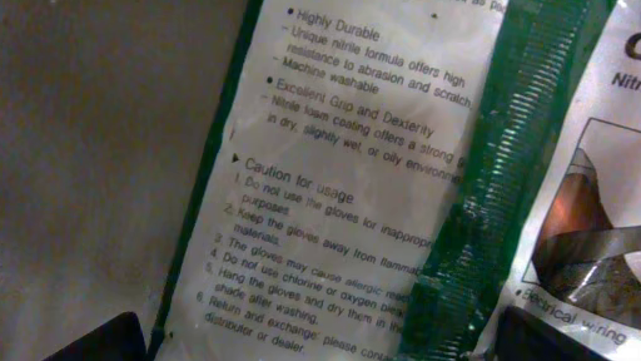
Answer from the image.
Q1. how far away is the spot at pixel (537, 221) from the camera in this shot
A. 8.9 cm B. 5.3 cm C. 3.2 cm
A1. A

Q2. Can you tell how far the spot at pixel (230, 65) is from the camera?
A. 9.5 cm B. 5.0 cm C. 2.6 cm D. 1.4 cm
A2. A

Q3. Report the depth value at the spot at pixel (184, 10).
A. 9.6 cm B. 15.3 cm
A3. A

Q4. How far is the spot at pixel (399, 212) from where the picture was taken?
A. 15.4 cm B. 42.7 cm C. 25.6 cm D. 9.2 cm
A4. D

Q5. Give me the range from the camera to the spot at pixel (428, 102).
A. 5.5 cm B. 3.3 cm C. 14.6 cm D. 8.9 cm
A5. D

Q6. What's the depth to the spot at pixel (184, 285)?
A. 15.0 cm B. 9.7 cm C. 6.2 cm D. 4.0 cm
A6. B

